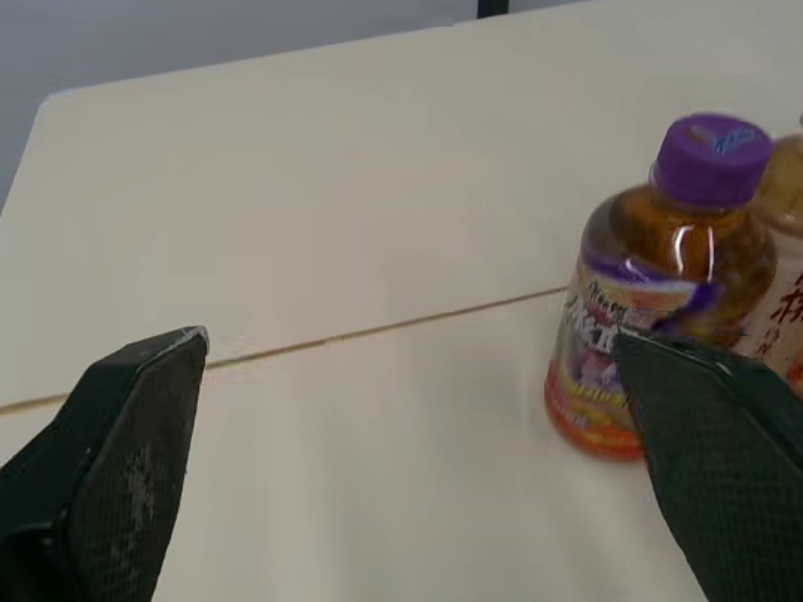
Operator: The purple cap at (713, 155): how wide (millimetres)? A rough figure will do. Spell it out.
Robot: Twenty-eight millimetres
